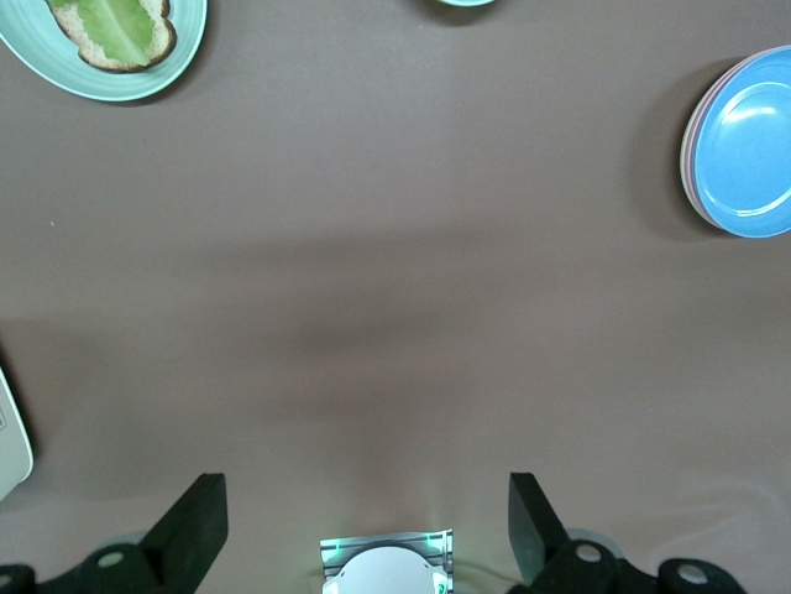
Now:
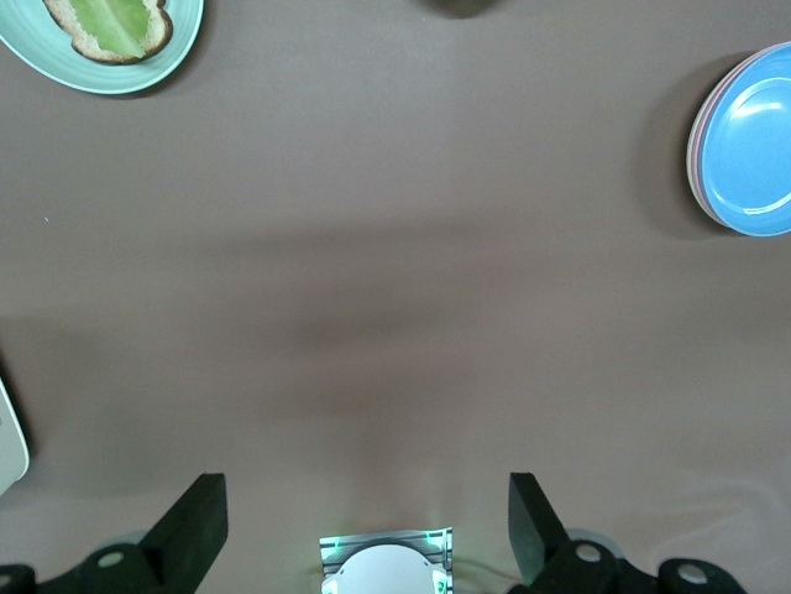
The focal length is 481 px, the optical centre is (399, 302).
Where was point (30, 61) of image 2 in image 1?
[38, 69]
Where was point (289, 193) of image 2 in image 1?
[290, 197]
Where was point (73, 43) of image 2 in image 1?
[80, 53]
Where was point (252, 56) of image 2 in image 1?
[254, 63]
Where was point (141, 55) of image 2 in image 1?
[146, 63]
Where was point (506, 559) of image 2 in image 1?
[506, 561]
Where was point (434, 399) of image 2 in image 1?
[433, 400]
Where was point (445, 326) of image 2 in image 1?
[444, 327]
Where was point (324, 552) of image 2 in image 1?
[325, 554]
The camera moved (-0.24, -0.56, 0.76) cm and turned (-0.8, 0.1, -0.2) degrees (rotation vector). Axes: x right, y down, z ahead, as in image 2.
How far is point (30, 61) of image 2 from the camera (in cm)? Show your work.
Same point in image 1: (38, 69)
Lens distortion: small
With the camera's turn undone = (38, 69) rotated by (0.8, -0.1, 0.2) degrees = (35, 59)
Parallax in x = 35 - 30 = 5 px, too small to triangulate
Depth by eye ~ 43.6 cm
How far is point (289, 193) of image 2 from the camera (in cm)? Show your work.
Same point in image 1: (290, 197)
Lens distortion: small
With the camera's turn undone = (290, 197) rotated by (0.8, -0.1, 0.2) degrees = (289, 190)
Parallax in y = 190 - 193 = -3 px, too small to triangulate
Depth by eye ~ 51.9 cm
